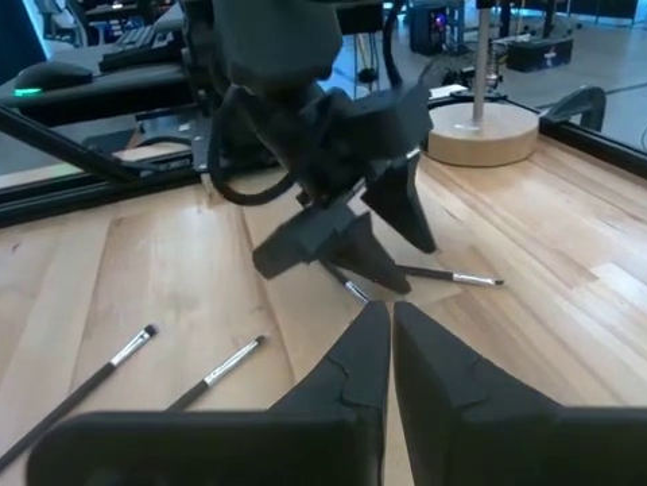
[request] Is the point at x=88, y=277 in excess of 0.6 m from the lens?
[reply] No
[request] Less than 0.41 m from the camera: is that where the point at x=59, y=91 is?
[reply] No
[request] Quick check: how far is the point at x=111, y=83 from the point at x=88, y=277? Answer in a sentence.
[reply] The vector from the point at x=111, y=83 to the point at x=88, y=277 has a length of 0.503 m.
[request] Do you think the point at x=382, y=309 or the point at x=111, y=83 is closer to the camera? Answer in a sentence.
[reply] Comparing the point at x=382, y=309 with the point at x=111, y=83, the nearer to the camera is the point at x=382, y=309.
